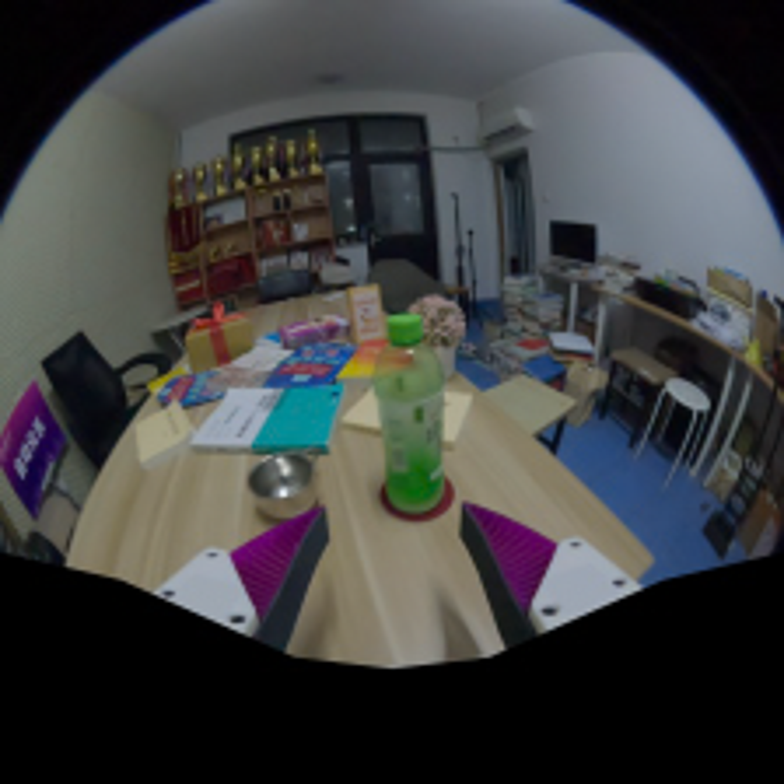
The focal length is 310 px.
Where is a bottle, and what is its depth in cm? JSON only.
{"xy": [407, 379], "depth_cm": 24.4}
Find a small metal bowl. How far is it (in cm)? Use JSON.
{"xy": [281, 484], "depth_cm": 34.0}
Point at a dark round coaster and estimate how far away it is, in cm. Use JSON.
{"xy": [449, 495], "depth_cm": 34.8}
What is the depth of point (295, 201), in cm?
257.9
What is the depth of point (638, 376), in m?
1.260
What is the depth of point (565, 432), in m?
1.540
